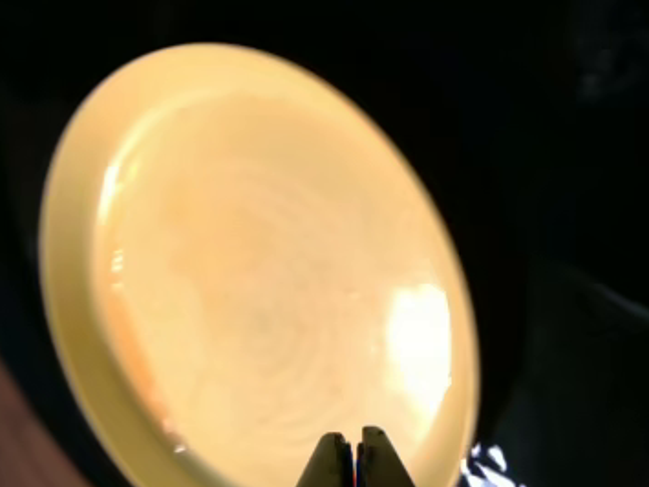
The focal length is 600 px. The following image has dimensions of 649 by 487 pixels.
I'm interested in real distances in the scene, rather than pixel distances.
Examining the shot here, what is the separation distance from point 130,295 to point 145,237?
0.029 m

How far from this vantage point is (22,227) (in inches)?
11.25

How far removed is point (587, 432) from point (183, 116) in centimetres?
16.5

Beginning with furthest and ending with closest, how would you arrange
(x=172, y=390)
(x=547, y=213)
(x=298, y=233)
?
(x=172, y=390) → (x=298, y=233) → (x=547, y=213)

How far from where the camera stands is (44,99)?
0.846ft

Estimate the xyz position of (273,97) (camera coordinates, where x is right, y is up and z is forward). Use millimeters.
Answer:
(-16, 46, 190)

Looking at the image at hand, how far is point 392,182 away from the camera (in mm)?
174

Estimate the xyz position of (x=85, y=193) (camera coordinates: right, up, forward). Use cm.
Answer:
(-9.6, 2.0, 24.2)

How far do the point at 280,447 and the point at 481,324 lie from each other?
9.6 cm

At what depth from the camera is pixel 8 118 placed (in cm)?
27.3

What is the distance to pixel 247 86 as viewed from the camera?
0.194m

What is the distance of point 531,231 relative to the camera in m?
0.159

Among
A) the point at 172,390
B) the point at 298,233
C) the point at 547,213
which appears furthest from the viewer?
the point at 172,390

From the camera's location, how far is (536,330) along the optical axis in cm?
16.4

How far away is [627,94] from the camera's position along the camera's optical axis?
140 millimetres

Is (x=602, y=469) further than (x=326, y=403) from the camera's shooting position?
No

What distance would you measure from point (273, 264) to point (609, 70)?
11.8 cm

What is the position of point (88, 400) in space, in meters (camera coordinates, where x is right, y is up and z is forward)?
(-0.102, -0.068, 0.257)

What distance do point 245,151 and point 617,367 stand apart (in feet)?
0.429

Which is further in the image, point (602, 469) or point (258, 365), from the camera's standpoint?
point (258, 365)

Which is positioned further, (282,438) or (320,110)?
(282,438)

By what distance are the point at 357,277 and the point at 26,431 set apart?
0.837 feet

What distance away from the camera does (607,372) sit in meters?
0.157
